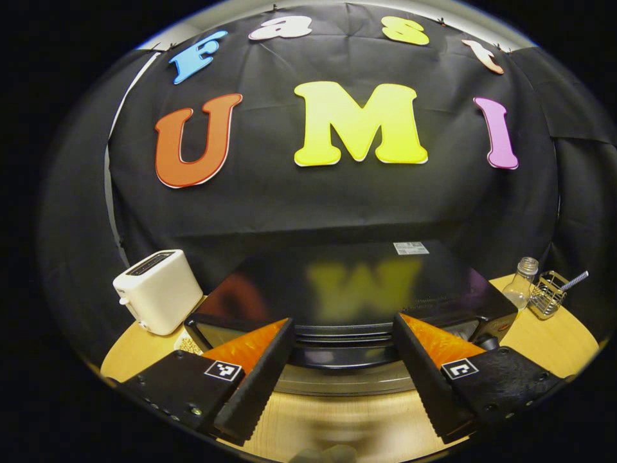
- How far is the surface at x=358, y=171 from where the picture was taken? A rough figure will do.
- Roughly 44 centimetres.
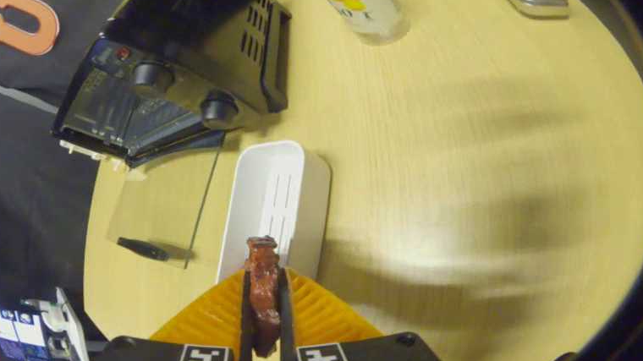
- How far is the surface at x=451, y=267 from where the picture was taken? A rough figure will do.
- Roughly 17 centimetres.
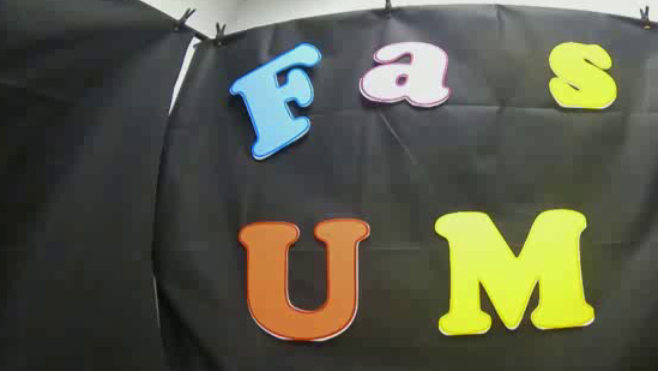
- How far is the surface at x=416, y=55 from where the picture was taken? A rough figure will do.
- Roughly 92 centimetres.
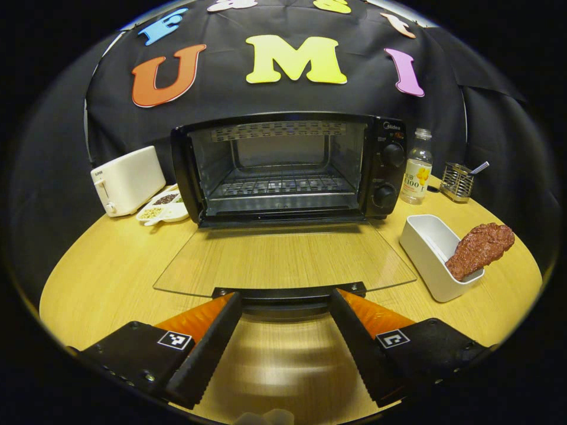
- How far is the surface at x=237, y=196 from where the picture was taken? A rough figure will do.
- Roughly 30 centimetres.
